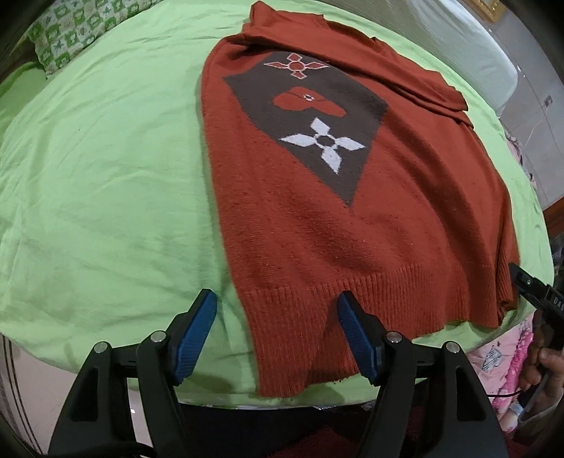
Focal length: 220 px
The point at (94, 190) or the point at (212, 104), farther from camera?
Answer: The point at (212, 104).
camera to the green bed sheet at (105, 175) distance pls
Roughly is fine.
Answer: 13 cm.
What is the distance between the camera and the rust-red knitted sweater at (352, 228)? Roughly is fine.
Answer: 15 cm.
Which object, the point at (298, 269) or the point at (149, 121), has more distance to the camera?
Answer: The point at (149, 121).
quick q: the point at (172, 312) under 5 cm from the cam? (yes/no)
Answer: No.
